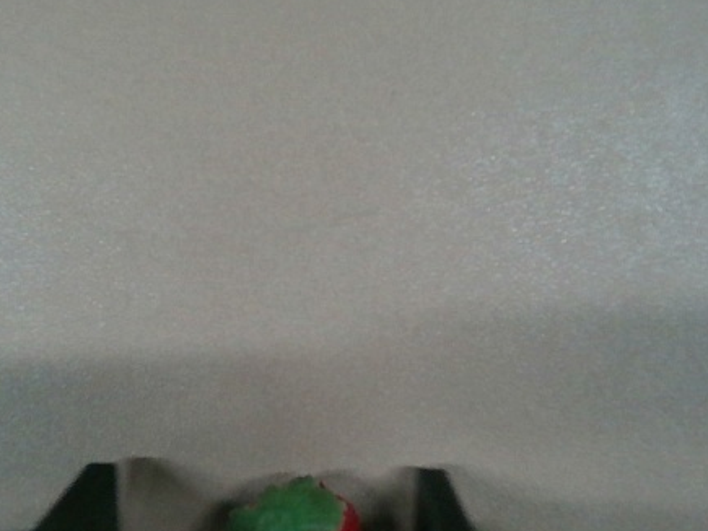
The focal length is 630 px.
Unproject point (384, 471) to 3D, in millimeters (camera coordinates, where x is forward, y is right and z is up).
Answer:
(149, 7, -49)

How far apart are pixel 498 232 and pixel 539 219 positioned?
10mm

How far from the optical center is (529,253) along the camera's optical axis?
0.153 meters

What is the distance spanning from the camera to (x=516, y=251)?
15.3 centimetres

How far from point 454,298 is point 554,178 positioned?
0.037m

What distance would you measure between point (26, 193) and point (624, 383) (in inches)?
5.94

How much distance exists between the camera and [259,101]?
153 millimetres

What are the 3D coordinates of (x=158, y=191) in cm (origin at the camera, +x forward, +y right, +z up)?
(15.1, -4.8, 1.8)

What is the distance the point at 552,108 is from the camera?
0.155m

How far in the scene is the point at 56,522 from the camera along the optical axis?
12.1cm

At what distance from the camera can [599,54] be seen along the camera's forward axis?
156 mm

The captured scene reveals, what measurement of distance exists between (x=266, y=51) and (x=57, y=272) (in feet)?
0.245

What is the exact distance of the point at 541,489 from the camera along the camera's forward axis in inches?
5.89

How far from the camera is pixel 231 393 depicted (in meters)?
0.149

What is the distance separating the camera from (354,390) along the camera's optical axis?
15.0cm

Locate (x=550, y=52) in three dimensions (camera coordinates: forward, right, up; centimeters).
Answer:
(15.6, 4.7, 5.1)

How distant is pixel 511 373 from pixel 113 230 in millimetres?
102

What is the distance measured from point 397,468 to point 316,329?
38mm
